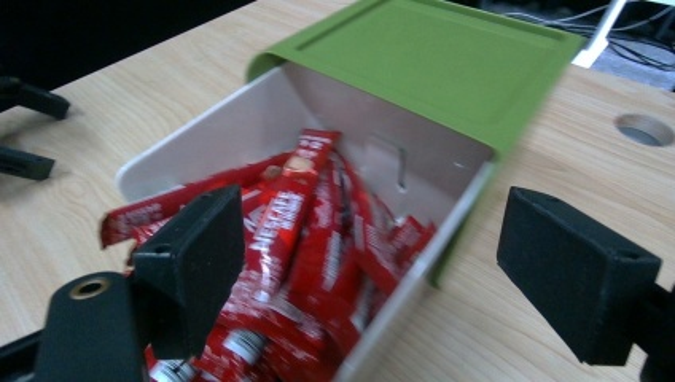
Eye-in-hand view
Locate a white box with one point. (199, 136)
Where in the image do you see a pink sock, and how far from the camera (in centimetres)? No pink sock in view, so I can't say.
